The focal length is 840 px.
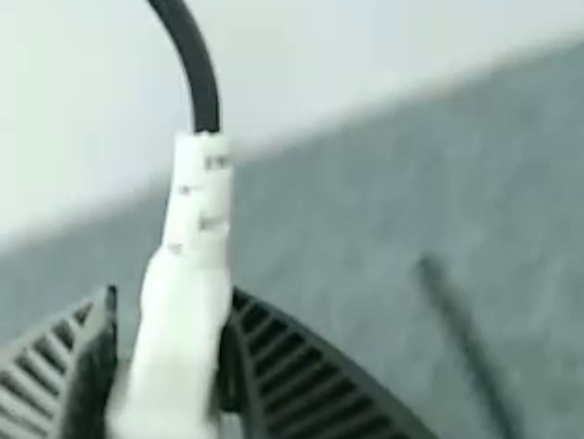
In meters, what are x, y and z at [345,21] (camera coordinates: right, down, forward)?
(0.029, -0.110, 0.463)

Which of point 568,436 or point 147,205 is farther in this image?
point 147,205

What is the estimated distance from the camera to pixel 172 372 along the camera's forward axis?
0.375ft

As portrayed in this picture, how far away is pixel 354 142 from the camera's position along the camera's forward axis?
48.9 centimetres

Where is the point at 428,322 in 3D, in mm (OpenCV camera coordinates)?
(62, 47, 396)

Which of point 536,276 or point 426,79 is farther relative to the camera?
point 426,79

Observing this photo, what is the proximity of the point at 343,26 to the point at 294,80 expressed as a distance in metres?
0.040

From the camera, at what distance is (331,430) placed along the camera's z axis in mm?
96

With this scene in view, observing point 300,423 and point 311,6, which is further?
point 311,6

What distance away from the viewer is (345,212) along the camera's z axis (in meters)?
0.451

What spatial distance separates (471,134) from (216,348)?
387 mm

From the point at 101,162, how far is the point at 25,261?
0.224ft

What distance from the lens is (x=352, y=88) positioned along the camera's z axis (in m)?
0.496

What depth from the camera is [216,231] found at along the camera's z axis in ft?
0.391

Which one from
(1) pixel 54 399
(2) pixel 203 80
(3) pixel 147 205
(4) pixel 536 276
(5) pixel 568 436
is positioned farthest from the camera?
(3) pixel 147 205

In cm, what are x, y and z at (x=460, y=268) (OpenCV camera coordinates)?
(8.1, 2.3, 41.7)

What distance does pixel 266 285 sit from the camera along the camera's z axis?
42.3 cm

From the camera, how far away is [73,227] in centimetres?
46.7

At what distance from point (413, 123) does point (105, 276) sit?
0.198 m

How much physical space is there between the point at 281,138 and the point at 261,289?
0.371 ft

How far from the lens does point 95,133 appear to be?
44.7cm

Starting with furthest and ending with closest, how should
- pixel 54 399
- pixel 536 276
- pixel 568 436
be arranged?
pixel 536 276 → pixel 568 436 → pixel 54 399

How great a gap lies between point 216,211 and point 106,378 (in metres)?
0.027
